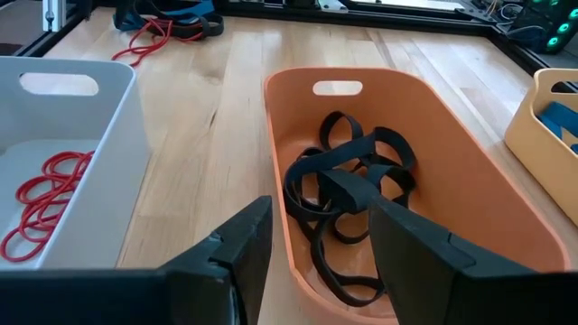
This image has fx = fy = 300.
Q: If the hand sits mid-frame, which side of it, right or left, has more room to spare because of the white basket at (51, 123)?
a) right b) left
A: a
Q: Suppose the image is mirrored so that its top and bottom trade places. Is the orange basket at (466, 197) then on the left or right side?
a) right b) left
A: a
Q: In a horizontally flipped print of this photo, which half, left or right, should you tell a friend to check for the part of the white basket at (51, 123)?
a) left b) right
A: b
Q: Which side should I shove the orange basket at (466, 197) from, left or right, so it slides out of the frame across the closer side edge?
a) left b) right
A: a
